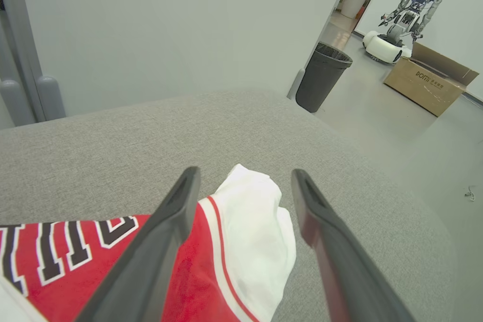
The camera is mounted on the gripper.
Q1. Direction check: does moving the dark bin near x=330, y=62 to the cardboard box near x=427, y=76 mean going left or right in the image?
A1. right

Q2. In this wrist-camera image, is the dark bin near x=330, y=62 closer to the camera than the cardboard box near x=427, y=76 or farther from it?
A2. closer

Q3. Does the cardboard box near x=427, y=76 measure under 32 cm across?
A3. no

